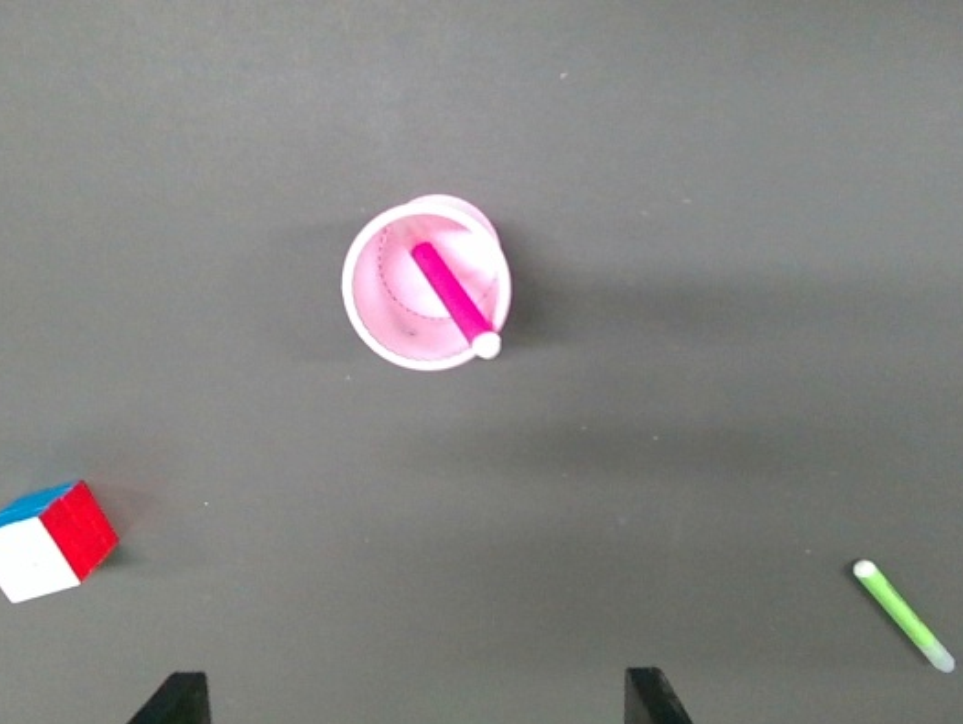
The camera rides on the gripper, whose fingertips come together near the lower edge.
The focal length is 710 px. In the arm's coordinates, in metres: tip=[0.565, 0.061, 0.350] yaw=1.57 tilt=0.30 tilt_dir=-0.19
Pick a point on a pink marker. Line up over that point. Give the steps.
Pink marker: pixel (454, 301)
Going straight down, the gripper lands at: (477, 347)
Gap right in the image ≈ -0.008 m
Gap up in the image ≈ 0.048 m
Image right, in the arm's axes = (cos(yaw), sin(yaw)) = (cos(1.57), sin(1.57)) = (0.001, 1.000)
Image up, in the arm's axes = (-sin(yaw), cos(yaw)) = (-1.000, 0.001)
Move = gap right * image right + gap up * image up = -0.008 * (0.001, 1.000) + 0.048 * (-1.000, 0.001) = (-0.048, -0.008) m
New position = tip + move = (0.565, 0.061) + (-0.048, -0.008) = (0.517, 0.053) m
Distance to move = sqrt((-0.048)^2 + (-0.008)^2) = 0.049 m
Lined up before the move (within 0.02 m)? 0.049 >= 0.02, so no
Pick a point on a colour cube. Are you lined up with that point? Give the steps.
Colour cube: pixel (43, 543)
Going straight down, the gripper lands at: (477, 347)
Gap right in the image ≈ -0.312 m
Gap up in the image ≈ -0.126 m
Image right, in the arm's axes = (cos(yaw), sin(yaw)) = (cos(1.57), sin(1.57)) = (0.001, 1.000)
Image up, in the arm's axes = (-sin(yaw), cos(yaw)) = (-1.000, 0.001)
Move = gap right * image right + gap up * image up = -0.312 * (0.001, 1.000) + (-0.126) * (-1.000, 0.001) = (0.126, -0.312) m
New position = tip + move = (0.565, 0.061) + (0.126, -0.312) = (0.691, -0.251) m
Distance to move = sqrt(0.126^2 + (-0.312)^2) = 0.336 m
Lined up (within 0.02 m)? 0.336 >= 0.02, so no
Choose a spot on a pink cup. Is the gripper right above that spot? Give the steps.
Pink cup: pixel (387, 303)
Going straight down, the gripper lands at: (477, 347)
Gap right in the image ≈ -0.057 m
Gap up in the image ≈ 0.036 m
Image right, in the arm's axes = (cos(yaw), sin(yaw)) = (cos(1.57), sin(1.57)) = (0.001, 1.000)
Image up, in the arm's axes = (-sin(yaw), cos(yaw)) = (-1.000, 0.001)
Move = gap right * image right + gap up * image up = -0.057 * (0.001, 1.000) + 0.036 * (-1.000, 0.001) = (-0.036, -0.057) m
New position = tip + move = (0.565, 0.061) + (-0.036, -0.057) = (0.529, 0.004) m
Distance to move = sqrt((-0.036)^2 + (-0.057)^2) = 0.067 m
Lined up (within 0.02 m)? 0.067 >= 0.02, so no
